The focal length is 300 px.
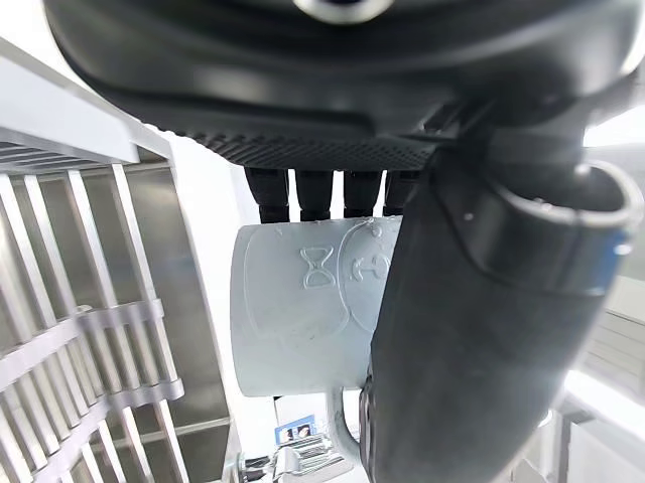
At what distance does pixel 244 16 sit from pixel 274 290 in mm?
86

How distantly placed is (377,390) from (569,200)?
5.7 centimetres

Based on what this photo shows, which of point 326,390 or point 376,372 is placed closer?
point 376,372

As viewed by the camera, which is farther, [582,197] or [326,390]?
[326,390]

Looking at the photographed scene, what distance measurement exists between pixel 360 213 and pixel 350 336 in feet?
0.16

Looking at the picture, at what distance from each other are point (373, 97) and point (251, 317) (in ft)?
0.29

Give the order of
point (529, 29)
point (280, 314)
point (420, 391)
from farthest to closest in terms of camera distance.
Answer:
point (280, 314)
point (420, 391)
point (529, 29)

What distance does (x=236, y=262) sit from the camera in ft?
0.38

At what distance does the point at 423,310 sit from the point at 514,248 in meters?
0.02

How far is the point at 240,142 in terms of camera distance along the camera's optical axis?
2.73 inches

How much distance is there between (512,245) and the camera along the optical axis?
0.04 meters

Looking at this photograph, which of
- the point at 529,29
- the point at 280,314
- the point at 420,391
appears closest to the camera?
the point at 529,29

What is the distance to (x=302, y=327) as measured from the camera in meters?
0.11

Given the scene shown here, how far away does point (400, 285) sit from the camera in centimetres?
6.1

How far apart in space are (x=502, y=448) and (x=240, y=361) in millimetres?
86

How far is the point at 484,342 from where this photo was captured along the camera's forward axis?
0.05 m

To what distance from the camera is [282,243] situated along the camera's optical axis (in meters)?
0.12

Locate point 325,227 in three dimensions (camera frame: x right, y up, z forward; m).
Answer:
(-0.005, 0.011, 0.115)

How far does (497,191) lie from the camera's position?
4.5cm

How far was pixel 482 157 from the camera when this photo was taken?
1.96 inches

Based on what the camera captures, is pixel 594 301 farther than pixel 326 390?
No

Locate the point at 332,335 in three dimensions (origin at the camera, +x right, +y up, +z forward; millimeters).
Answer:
(-2, -29, 110)

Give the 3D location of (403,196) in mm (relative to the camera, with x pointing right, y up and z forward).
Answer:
(25, 22, 113)
